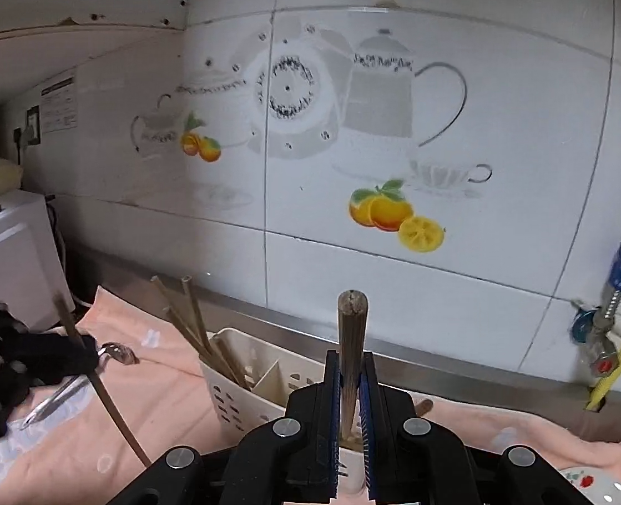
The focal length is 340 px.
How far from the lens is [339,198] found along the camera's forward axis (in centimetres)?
34.5

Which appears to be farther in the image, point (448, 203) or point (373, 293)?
point (373, 293)

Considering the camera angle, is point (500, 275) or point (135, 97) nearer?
point (500, 275)

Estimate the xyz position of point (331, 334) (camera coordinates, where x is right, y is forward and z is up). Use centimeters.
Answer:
(2.5, 40.2, -9.8)

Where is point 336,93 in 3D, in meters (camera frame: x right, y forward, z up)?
(0.022, 0.302, 0.153)

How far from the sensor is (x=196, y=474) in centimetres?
6.1

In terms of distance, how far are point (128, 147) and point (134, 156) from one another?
0.061 ft

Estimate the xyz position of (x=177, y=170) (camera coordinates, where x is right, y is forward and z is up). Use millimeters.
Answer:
(-177, 419, 108)

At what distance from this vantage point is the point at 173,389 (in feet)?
1.44

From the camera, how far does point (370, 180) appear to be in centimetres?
32.5

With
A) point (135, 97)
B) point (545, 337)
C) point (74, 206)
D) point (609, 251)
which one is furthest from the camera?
point (74, 206)

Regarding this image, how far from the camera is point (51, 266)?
0.50m

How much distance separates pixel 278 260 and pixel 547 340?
13.04 inches

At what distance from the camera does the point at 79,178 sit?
52.4 cm

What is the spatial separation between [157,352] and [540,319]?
0.53 m

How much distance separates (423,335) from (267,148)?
0.27 meters

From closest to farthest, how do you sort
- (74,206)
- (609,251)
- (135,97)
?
(609,251) → (135,97) → (74,206)

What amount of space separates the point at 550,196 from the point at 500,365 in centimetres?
20.6

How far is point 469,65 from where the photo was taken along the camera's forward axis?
24.3cm

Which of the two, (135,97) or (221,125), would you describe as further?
(135,97)

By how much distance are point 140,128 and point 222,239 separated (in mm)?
204

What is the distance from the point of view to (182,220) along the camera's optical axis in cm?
44.9

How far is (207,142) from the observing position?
1.254ft
